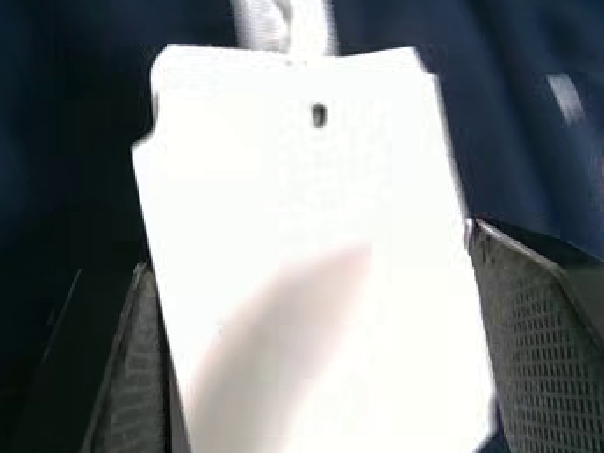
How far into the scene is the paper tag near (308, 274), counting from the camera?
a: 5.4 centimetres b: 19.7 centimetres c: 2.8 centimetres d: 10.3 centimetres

d: 10.3 centimetres

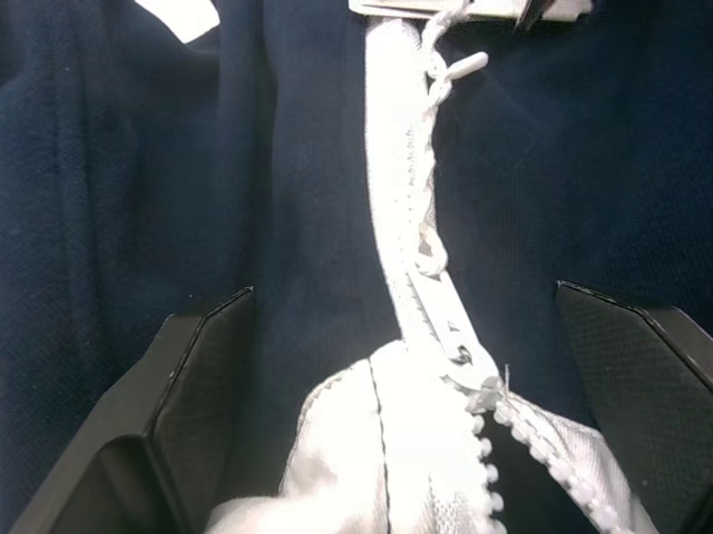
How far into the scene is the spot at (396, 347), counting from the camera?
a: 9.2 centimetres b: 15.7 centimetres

a: 9.2 centimetres

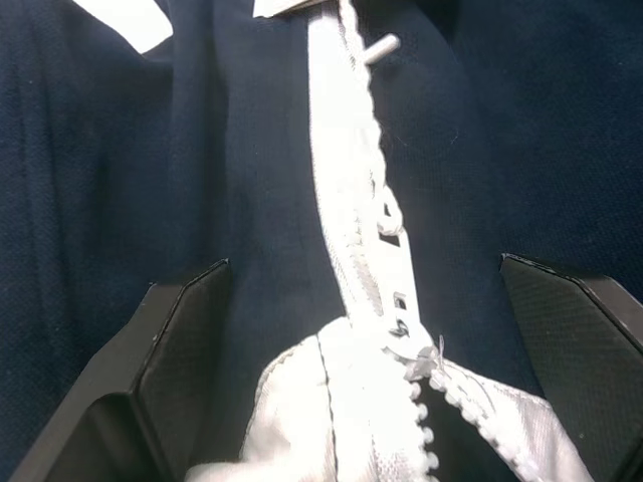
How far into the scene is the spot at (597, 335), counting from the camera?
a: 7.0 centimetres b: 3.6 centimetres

a: 7.0 centimetres

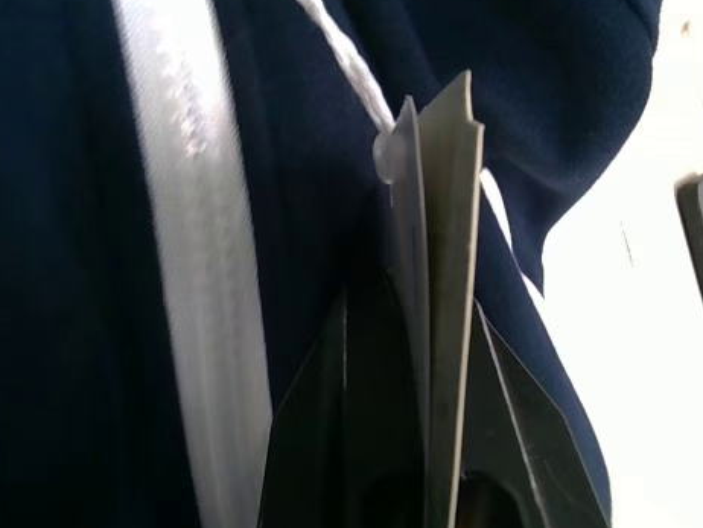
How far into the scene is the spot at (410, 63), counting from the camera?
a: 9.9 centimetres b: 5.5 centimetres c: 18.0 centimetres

a: 9.9 centimetres

